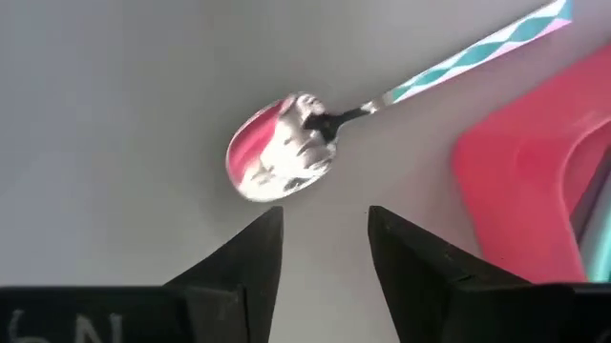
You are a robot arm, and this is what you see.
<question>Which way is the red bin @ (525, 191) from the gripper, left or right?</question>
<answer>right</answer>
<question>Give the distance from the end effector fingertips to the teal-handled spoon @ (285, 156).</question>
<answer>~42mm</answer>
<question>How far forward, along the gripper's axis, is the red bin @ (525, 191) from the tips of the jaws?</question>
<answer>~25mm</answer>
